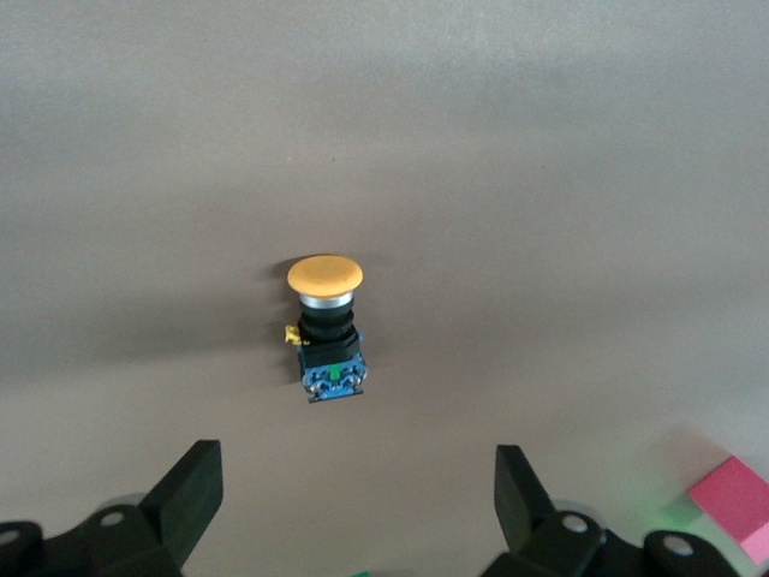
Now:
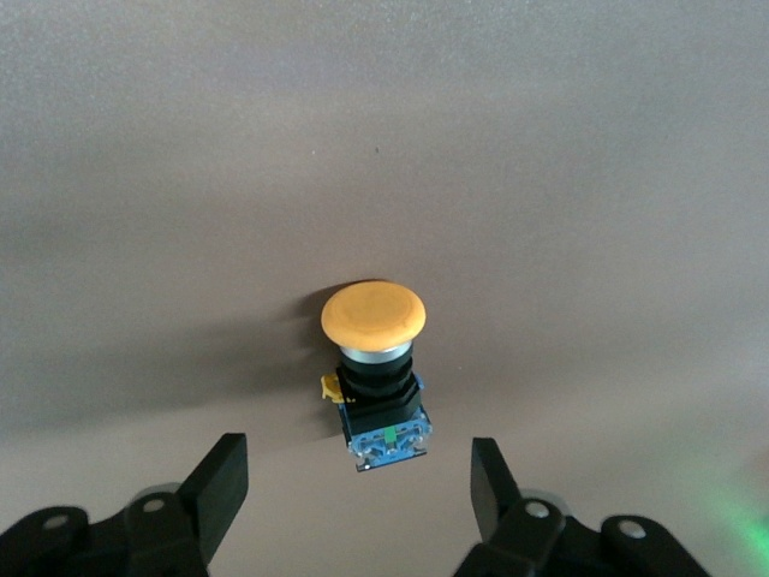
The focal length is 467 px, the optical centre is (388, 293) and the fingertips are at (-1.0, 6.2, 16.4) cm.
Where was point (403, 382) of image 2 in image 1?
[345, 329]
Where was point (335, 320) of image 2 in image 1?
[297, 274]
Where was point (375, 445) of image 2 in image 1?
[323, 380]
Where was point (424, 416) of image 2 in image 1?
[361, 359]
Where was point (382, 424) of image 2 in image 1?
[328, 361]
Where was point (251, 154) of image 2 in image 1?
[235, 157]
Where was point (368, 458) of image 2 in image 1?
[317, 392]
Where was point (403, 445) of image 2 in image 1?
[344, 383]
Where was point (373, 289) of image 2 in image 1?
[327, 259]
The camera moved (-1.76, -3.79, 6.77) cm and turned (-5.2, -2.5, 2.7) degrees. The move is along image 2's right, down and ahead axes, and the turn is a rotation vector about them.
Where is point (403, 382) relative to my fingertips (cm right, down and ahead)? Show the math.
In image 1: (345, 329)
Lens distortion: small
With the camera's turn undone = (345, 329) rotated by (5.2, 2.5, -2.7) degrees = (366, 288)
Parallax in y = 288 - 382 = -94 px
Pixels from centre = 288 - 293 = -5 px
Depth = (focal length * move down - pixels from centre * move ahead) / parallax = (467 * (-3.79) - (-5) * 6.77) / (-94) = (-1769.93 - (-33.85)) / (-94) = -1736.08 / (-94) = 18.5 cm
Right of the camera = (x - centre x) * depth / focal length = (403 - 388) * 18.5 / 467 = 0.6 cm
Down from the camera = (y - centre y) * depth / focal length = (382 - 293) * 18.5 / 467 = 3.5 cm
From the fingertips = (right, down, depth) - fingertips = (0.6, 3.5, 18.5) - (-1.0, 6.2, 16.4) = (1.6, -2.7, 2.1) cm
Is that point where the fingertips would close? no
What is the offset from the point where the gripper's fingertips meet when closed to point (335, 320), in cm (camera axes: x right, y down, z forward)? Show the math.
In image 1: (297, 274)
Lens distortion: small
With the camera's turn undone = (297, 274) rotated by (5.2, 2.5, -2.7) degrees = (316, 235)
Parallax in y = 235 - 320 = -85 px
Pixels from centre = 235 - 293 = -58 px
Depth = (focal length * move down - pixels from centre * move ahead) / parallax = (467 * (-3.79) - (-58) * 6.77) / (-85) = (-1769.93 - (-392.66)) / (-85) = -1377.27 / (-85) = 16.2 cm
Right of the camera = (x - centre x) * depth / focal length = (335 - 388) * 16.2 / 467 = -1.8 cm
Down from the camera = (y - centre y) * depth / focal length = (320 - 293) * 16.2 / 467 = 0.9 cm
From the fingertips = (right, down, depth) - fingertips = (-1.8, 0.9, 16.2) - (-1.0, 6.2, 16.4) = (-0.8, -5.3, -0.2) cm
Is that point where the fingertips would close? no
